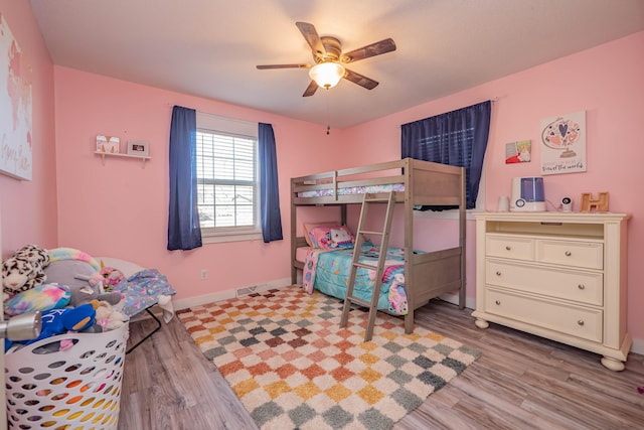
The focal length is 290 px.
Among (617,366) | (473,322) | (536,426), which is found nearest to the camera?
(536,426)

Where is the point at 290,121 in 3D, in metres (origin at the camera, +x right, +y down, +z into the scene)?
(-0.44, -1.29, 4.03)

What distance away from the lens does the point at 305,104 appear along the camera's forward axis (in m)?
3.48

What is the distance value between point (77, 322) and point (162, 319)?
1.85 meters

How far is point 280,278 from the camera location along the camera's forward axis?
3.95 meters

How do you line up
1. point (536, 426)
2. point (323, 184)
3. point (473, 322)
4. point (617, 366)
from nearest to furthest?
point (536, 426)
point (617, 366)
point (473, 322)
point (323, 184)

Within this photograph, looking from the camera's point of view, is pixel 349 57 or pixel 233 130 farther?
pixel 233 130

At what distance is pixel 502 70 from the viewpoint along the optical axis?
272 cm

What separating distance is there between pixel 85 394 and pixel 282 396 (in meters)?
0.96

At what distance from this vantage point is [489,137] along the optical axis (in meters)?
2.98

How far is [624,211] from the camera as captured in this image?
224 centimetres

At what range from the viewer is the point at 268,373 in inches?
77.0

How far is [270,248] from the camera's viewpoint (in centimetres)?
386

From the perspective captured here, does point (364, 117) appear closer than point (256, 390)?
No

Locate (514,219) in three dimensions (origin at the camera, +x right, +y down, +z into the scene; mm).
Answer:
(1596, 33, 2428)

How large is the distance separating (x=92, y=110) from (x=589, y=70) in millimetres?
4299

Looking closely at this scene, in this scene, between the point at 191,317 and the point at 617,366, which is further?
the point at 191,317

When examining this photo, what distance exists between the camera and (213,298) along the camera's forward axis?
338 cm

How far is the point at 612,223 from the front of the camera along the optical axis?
1978 millimetres

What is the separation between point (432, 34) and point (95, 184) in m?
3.16

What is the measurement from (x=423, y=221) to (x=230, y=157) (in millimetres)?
2456

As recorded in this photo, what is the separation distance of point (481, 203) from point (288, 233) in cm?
236

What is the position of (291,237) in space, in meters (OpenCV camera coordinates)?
(-0.42, 0.30, 4.02)
